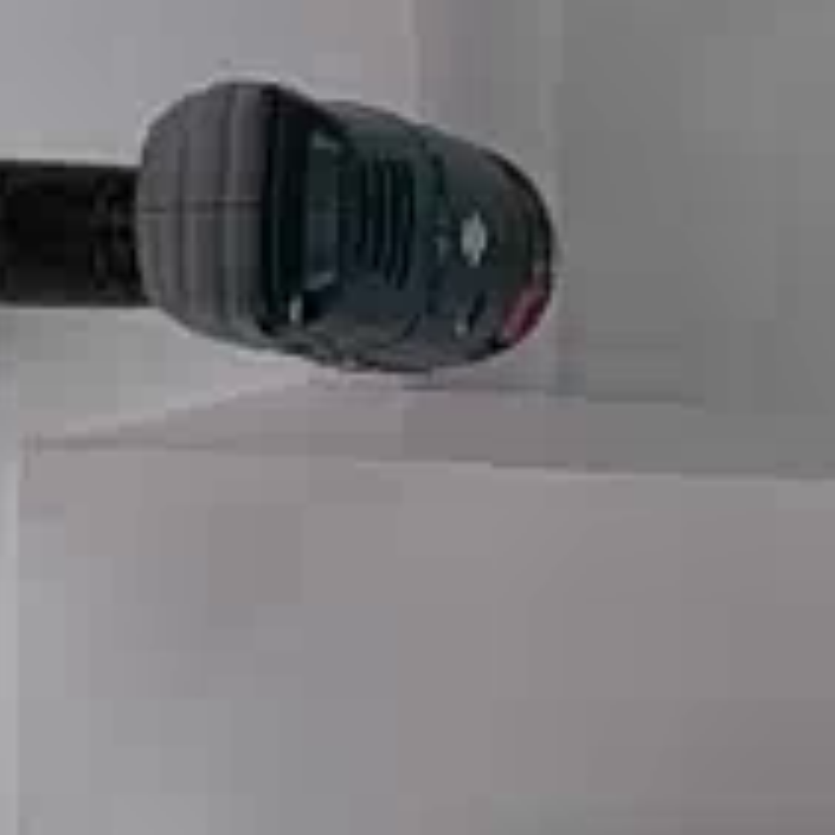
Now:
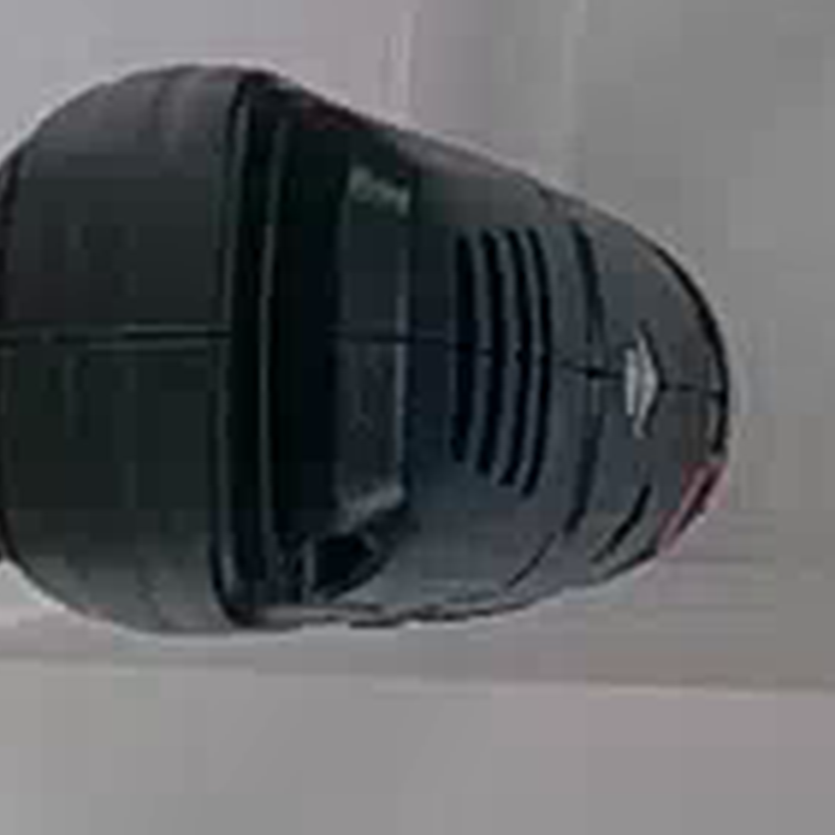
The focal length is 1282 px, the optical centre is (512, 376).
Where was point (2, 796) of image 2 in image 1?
[90, 546]
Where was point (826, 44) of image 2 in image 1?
out of view
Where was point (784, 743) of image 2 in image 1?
[635, 507]
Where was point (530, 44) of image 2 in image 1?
out of view
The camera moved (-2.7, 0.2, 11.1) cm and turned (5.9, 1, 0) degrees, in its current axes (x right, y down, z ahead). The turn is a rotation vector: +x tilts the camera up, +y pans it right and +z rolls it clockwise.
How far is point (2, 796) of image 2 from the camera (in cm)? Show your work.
In image 1: (90, 546)
Lens distortion: small
Without the rotation = (90, 546) rotated by (-5.9, -1, 0) degrees = (57, 684)
Disparity in y = 684 - 796 = -112 px
Pixels from centre = 684 - 376 = 308 px
Depth = (focal length * move down - pixels from centre * move ahead) / disparity = (1282 * 0.2 - 308 * 11.1) / (-112) = (256.4 - 3418.8) / (-112) = -3162.4 / (-112) = 28.2 cm
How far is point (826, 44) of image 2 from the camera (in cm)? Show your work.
In image 1: out of view, so can't triangulate
Estimated depth: about 85.6 cm
